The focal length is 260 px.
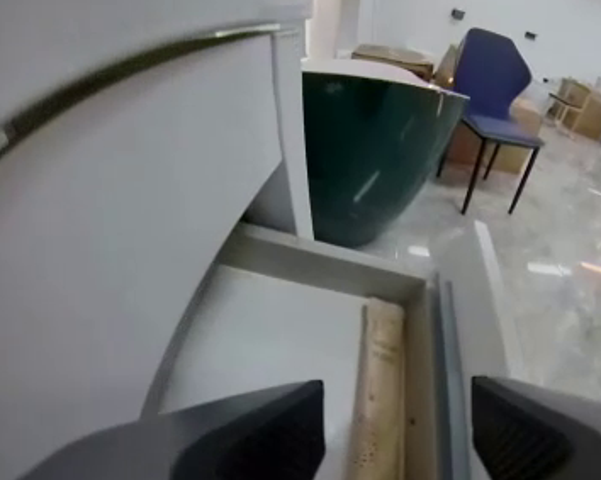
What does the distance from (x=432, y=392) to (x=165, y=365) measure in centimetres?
22.0

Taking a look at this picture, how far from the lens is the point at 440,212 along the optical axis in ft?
3.518

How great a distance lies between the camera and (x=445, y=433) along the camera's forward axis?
0.128 metres

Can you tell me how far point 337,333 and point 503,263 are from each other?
98.7 cm

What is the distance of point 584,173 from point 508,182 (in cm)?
118.4

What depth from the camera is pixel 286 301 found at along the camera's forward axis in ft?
0.851

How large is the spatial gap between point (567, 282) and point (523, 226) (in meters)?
0.374

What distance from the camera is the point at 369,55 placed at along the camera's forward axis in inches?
51.87

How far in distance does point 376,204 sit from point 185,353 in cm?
50.2

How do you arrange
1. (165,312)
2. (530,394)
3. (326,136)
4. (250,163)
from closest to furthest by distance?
(530,394) → (165,312) → (250,163) → (326,136)

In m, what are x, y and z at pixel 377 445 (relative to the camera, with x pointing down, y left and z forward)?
(0.168, -0.051, 0.166)

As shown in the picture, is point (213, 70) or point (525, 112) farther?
point (525, 112)

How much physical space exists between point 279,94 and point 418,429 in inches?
10.68

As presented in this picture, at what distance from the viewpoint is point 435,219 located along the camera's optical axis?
3.417ft

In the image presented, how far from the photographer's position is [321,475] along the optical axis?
15.7 centimetres

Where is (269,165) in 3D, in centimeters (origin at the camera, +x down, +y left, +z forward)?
(-5.3, 2.3, 18.8)

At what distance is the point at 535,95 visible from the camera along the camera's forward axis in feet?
7.286

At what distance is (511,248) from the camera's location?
875 mm

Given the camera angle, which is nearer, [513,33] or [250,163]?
[250,163]

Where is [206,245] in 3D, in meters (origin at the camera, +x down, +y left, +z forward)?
(0.002, 0.046, 0.130)

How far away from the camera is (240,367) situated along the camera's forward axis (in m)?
0.215

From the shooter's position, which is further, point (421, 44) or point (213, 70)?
point (421, 44)

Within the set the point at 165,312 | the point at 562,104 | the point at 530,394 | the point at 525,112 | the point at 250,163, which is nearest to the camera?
the point at 530,394
